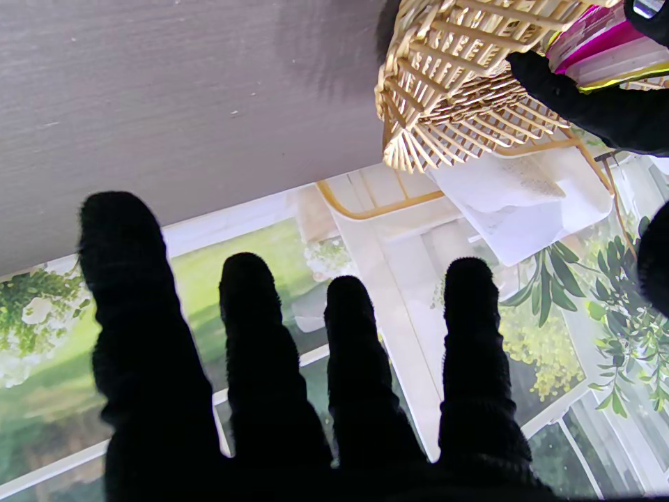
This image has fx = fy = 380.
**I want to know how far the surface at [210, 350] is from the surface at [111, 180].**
23.8 cm.

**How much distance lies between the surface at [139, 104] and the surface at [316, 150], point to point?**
20.5 cm.

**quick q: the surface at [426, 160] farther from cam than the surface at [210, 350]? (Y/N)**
N.

